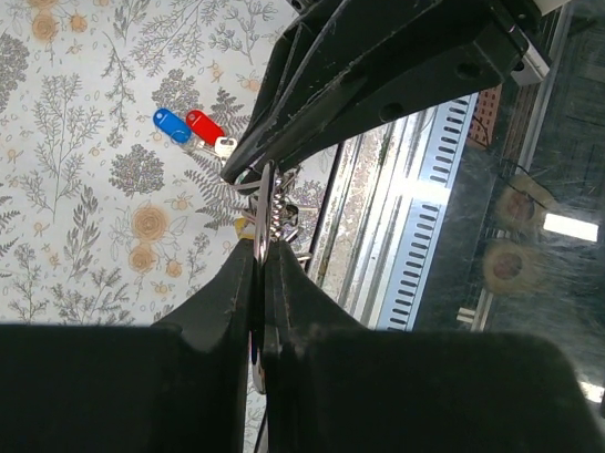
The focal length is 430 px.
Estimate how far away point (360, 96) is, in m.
0.17
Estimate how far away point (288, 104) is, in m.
0.18
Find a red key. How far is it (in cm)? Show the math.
Location: (204, 125)
Opposite edges: (186, 113), (219, 140)
Apparent size = sqrt((219 - 186)^2 + (140 - 113)^2) = 43 px
Physical size: about 4.5 cm
Distance from the camera = focal length * physical size / apparent size = 430 * 4.5 / 43 = 45.0 cm
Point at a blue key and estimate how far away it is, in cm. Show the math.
Location: (173, 124)
Opposite edges: (155, 111), (189, 140)
Apparent size = sqrt((189 - 155)^2 + (140 - 111)^2) = 45 px
Physical size: about 5.0 cm
Distance from the camera = focal length * physical size / apparent size = 430 * 5.0 / 45 = 47.8 cm
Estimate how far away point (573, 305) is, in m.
0.48
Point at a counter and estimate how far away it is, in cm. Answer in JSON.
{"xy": [44, 154], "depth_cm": 48.5}
